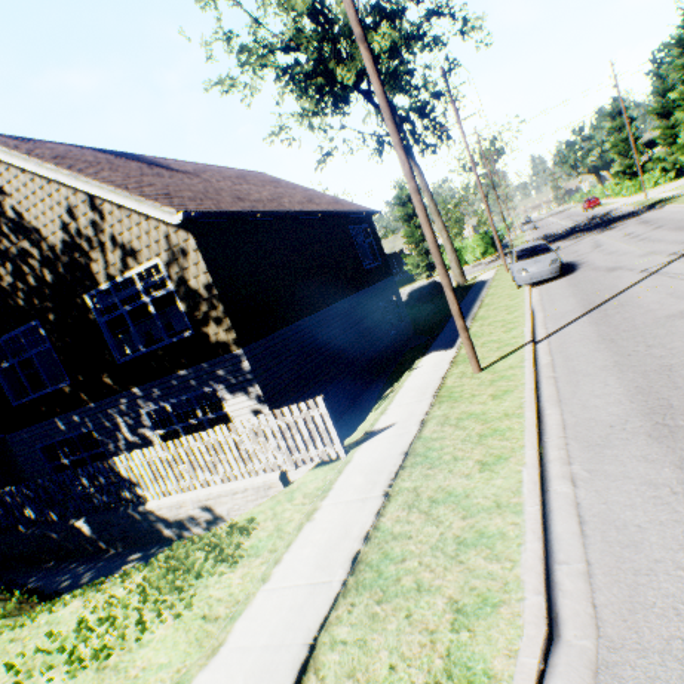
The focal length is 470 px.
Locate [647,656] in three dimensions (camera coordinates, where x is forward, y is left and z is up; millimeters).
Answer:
(3052, -2100, -2162)

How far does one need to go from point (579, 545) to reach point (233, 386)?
9673mm

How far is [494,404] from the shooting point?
27.6 ft

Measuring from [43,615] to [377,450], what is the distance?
20.5ft

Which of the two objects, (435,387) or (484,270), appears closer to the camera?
(435,387)

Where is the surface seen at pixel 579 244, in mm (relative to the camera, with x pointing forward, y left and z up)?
(29140, -14767, 6008)

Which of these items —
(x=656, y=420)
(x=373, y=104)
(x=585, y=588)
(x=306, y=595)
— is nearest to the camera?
(x=585, y=588)

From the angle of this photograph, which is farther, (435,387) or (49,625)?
(435,387)

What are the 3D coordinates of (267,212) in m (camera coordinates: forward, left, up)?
(14.58, 2.19, 3.83)

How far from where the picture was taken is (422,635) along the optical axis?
3893 mm

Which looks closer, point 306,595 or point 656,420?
point 306,595

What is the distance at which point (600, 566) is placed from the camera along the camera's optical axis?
400 centimetres

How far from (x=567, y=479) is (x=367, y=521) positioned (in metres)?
2.56

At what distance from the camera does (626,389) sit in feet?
23.4

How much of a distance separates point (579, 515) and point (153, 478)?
9.27 metres

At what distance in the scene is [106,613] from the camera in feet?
21.7

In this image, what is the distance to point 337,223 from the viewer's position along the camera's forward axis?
20738mm

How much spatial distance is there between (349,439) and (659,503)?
22.6ft

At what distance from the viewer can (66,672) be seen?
222 inches

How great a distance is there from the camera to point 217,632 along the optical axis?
5265mm

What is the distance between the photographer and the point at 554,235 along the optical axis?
44735 mm

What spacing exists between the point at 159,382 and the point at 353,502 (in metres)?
8.45

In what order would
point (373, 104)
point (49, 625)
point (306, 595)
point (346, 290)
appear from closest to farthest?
point (306, 595) < point (49, 625) < point (346, 290) < point (373, 104)
